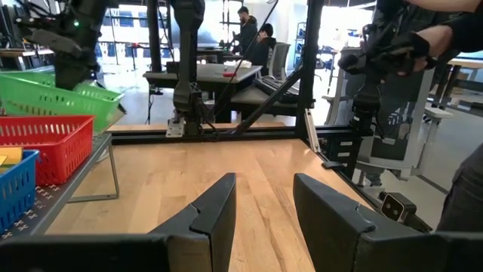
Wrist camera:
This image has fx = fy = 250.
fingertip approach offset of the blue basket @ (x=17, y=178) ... 10.8 cm
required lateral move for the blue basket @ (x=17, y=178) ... Left
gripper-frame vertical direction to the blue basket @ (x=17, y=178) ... Down
